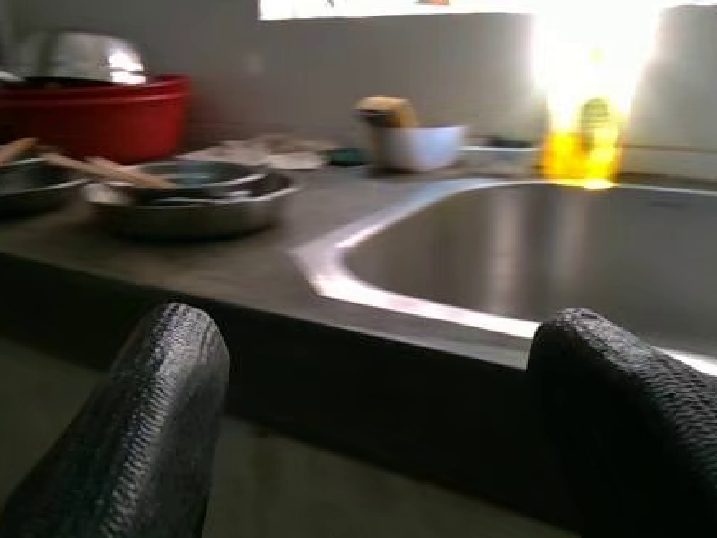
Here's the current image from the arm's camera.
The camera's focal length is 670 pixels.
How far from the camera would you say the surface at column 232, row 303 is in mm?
415

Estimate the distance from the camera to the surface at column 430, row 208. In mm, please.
677

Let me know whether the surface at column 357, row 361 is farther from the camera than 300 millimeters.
yes

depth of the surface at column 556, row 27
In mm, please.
823

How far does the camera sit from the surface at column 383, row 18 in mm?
922

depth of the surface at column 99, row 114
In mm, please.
877

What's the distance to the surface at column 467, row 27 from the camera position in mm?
874

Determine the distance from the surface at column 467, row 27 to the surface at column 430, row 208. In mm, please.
327

